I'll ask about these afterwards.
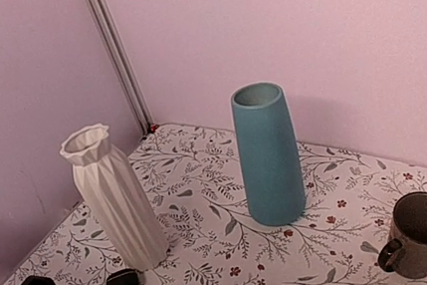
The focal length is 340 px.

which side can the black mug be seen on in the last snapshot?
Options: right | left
right
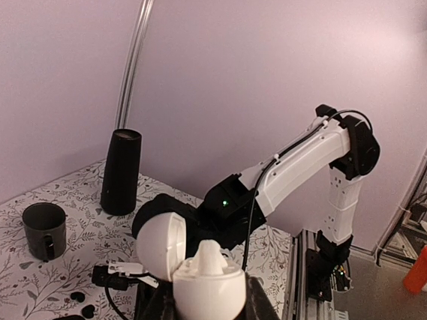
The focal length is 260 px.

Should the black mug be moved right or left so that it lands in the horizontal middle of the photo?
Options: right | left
right
